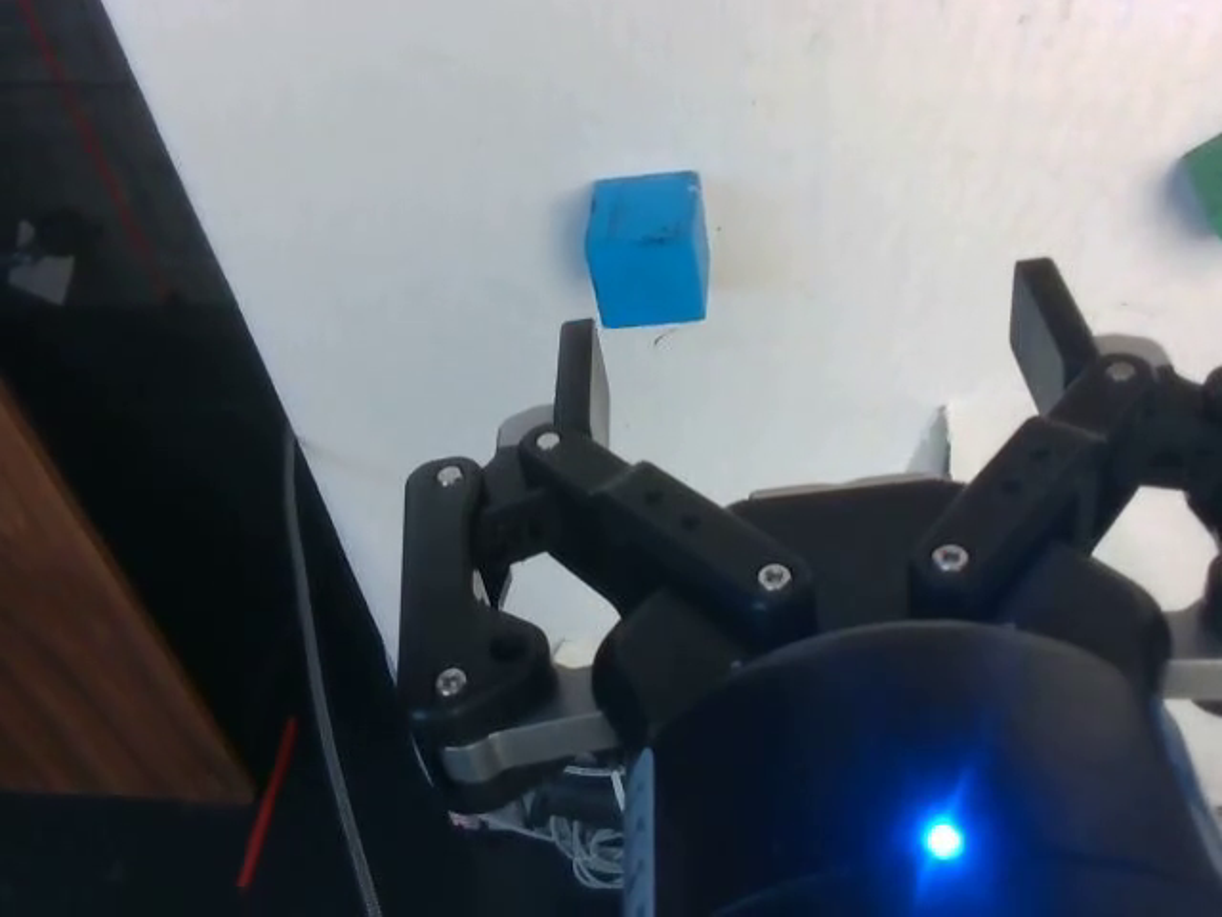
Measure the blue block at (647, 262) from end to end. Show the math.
True size: about 6.8 cm
Edges: (639, 177), (654, 325)
Apparent size = sqrt((654 - 639)^2 + (325 - 177)^2) = 149 px
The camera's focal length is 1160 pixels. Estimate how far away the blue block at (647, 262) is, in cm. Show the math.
Distance from the camera = focal length * true size / apparent size = 1160 * 6.8 / 149 = 52.9 cm
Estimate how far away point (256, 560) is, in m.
1.52
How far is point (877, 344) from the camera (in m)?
0.60
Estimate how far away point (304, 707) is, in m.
1.21
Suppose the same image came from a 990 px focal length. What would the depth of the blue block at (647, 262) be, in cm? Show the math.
Distance from the camera = focal length * true size / apparent size = 990 * 6.8 / 149 = 45.2 cm
